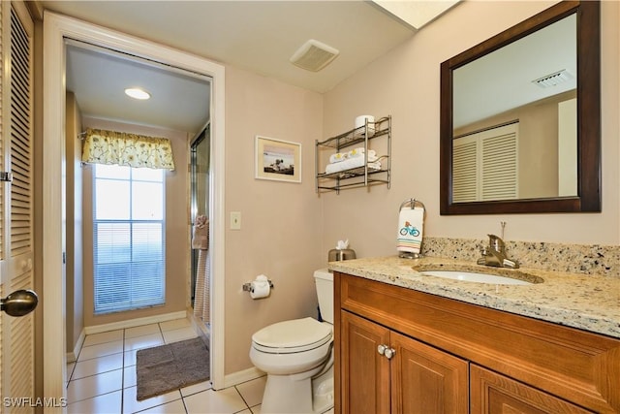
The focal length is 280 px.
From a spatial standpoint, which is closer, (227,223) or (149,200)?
(227,223)

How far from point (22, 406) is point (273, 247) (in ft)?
4.59

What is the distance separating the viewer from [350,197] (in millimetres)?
2027

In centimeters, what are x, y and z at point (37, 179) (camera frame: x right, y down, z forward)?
(-135, -13, 140)

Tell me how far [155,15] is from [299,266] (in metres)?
1.78

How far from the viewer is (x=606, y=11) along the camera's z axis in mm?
948

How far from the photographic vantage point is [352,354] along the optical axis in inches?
46.0

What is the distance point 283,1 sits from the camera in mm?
1362

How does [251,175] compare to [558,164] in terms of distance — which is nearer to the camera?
[558,164]

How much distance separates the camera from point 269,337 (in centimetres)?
155

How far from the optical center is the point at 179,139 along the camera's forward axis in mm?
3189

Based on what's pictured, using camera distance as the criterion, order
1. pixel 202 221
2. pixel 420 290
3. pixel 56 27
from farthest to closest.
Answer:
pixel 202 221
pixel 56 27
pixel 420 290

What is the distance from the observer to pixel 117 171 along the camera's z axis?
114 inches

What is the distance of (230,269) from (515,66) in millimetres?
1872

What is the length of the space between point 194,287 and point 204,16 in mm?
2560

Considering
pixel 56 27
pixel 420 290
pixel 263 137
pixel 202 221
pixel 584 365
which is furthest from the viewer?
pixel 202 221

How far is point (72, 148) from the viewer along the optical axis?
7.25 feet

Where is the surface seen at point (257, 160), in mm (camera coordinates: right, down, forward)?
(-378, -333, 2020)

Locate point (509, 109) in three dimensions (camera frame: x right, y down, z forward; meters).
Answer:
(0.85, -0.42, 1.20)

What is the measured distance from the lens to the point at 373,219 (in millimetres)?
1838

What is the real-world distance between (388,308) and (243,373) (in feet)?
4.60

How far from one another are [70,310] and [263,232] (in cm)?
163

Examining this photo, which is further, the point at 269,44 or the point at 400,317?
the point at 269,44
